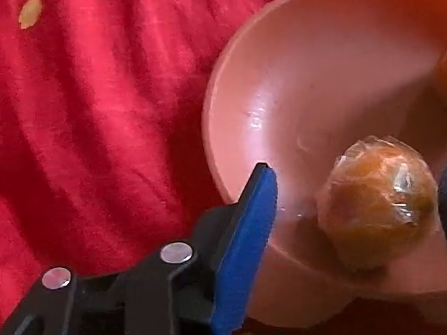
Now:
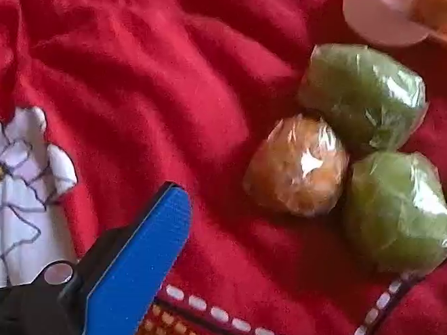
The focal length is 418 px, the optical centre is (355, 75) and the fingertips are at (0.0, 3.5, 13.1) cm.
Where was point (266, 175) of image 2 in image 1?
out of view
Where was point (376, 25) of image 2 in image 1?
[277, 303]
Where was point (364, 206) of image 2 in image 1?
out of view
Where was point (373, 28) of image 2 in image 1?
[273, 310]
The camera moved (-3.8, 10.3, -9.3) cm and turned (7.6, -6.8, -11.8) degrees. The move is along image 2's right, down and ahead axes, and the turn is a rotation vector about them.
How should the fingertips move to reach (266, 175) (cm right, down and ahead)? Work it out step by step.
Match in image 1: out of view, so can't triangulate
Depth by eye ~ 14.5 cm
Right of the camera ~ -3.2 cm
Down from the camera ~ 3.6 cm
From the fingertips = (right, down, depth) - fingertips = (-3.2, 3.6, 14.5) - (0.0, 3.5, 13.1) = (-3.2, 0.1, 1.4) cm
Between the fingers? maybe
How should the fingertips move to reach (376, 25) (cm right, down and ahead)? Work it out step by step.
Match in image 1: (277, 303)
Lens distortion: noticeable, but triangulation still works here
Without the rotation = (277, 303) rotated by (-7.6, 6.8, 11.8) degrees = (270, 357)
Disparity in y = 357 - 25 = 332 px
Pixels from centre = 357 - 75 = 282 px
Depth = (focal length * move down - pixels from centre * move ahead) / disparity = (418 * 10.3 - 282 * (-9.3)) / 332 = (4305.4 - (-2622.6)) / 332 = 6928 / 332 = 20.9 cm
Right of the camera = (x - centre x) * depth / focal length = (376 - 355) * 20.9 / 418 = 1.1 cm
Down from the camera = (y - centre y) * depth / focal length = (25 - 75) * 20.9 / 418 = -2.5 cm
From the fingertips = (right, down, depth) - fingertips = (1.1, -2.5, 20.9) - (0.0, 3.5, 13.1) = (1.1, -6.0, 7.8) cm
Between the fingers? no
